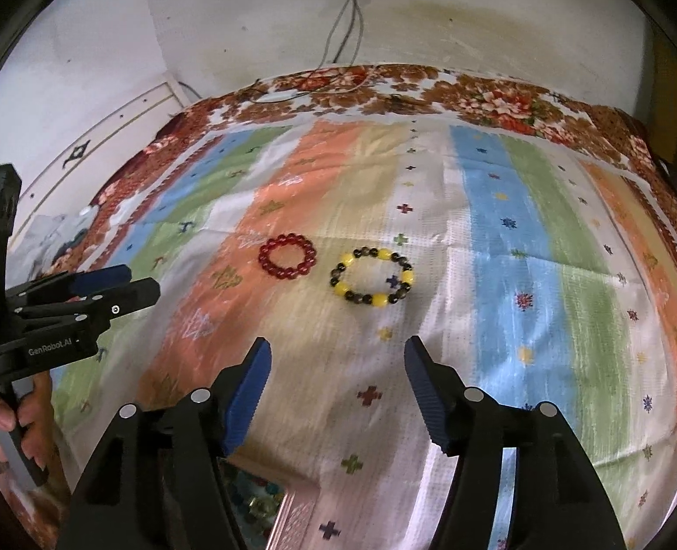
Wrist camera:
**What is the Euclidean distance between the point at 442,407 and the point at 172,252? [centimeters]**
Roughly 40.0 cm

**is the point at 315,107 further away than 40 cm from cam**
Yes

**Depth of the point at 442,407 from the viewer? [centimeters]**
Roughly 6.9 cm

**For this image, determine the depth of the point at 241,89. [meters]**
Roughly 0.864 m

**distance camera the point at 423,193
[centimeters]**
Roughly 34.5 cm

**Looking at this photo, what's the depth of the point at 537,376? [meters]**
Roughly 0.178 m

